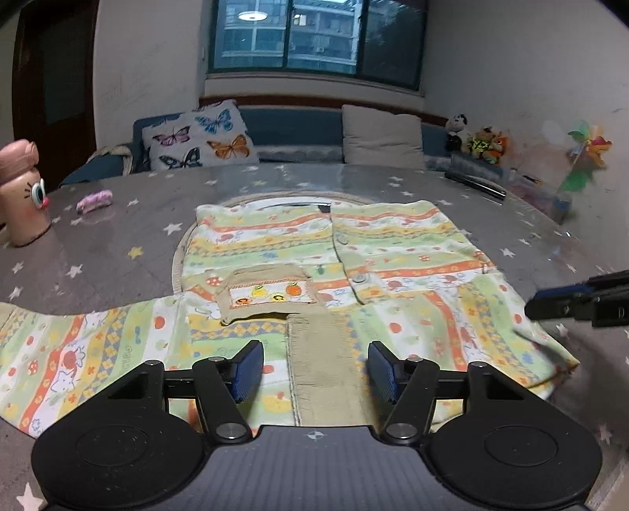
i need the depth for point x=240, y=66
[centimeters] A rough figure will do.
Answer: 201 centimeters.
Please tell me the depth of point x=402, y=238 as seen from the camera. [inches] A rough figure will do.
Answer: 13 inches.
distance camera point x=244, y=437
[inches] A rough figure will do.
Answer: 2 inches.
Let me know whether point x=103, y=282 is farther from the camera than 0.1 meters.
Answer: Yes.
